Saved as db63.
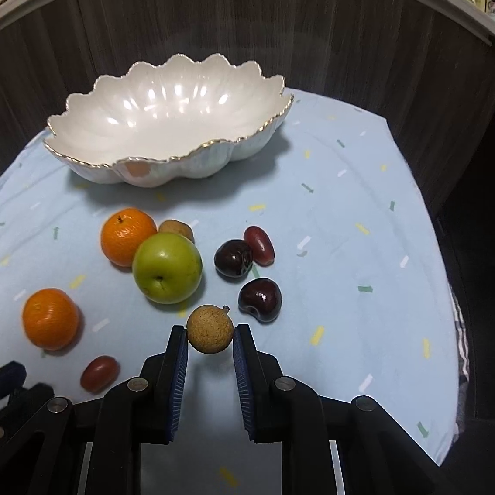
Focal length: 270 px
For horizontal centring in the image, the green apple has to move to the right.
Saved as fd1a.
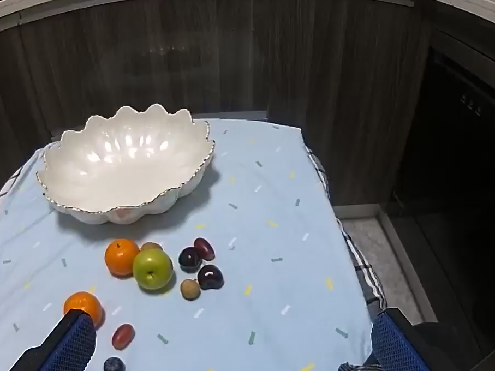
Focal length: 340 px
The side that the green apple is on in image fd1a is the left.
